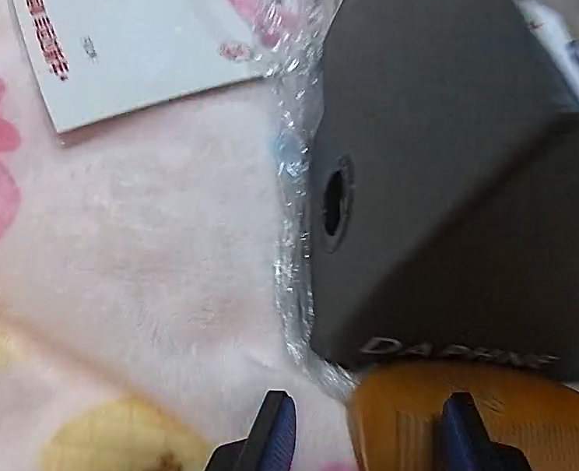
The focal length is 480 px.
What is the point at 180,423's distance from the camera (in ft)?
0.361

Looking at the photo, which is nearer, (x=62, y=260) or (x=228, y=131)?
(x=62, y=260)

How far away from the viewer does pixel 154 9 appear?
18.1 centimetres

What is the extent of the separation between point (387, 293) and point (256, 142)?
8.2 centimetres

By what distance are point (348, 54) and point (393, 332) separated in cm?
9.3

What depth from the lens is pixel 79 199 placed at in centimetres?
13.3

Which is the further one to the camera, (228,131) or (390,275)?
(228,131)

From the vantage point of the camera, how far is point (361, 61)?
0.139m

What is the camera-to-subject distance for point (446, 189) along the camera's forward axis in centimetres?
8.1

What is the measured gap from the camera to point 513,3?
0.069m

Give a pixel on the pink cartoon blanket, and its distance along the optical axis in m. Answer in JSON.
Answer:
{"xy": [73, 259], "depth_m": 0.123}

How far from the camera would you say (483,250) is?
0.280 feet

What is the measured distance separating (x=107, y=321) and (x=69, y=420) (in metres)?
0.027

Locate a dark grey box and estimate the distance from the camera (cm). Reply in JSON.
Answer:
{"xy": [486, 181], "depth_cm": 7.1}

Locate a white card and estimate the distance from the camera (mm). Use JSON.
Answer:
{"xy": [128, 33], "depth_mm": 170}

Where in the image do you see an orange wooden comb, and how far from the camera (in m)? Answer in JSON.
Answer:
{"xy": [548, 438], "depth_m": 0.126}

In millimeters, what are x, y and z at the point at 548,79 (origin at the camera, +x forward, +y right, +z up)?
(59, 36, 24)

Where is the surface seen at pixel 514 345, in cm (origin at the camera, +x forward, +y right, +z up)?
(12.9, 6.7, -3.2)

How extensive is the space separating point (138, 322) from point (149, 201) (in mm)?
38

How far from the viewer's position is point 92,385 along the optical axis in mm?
109

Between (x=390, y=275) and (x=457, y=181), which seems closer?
(x=457, y=181)
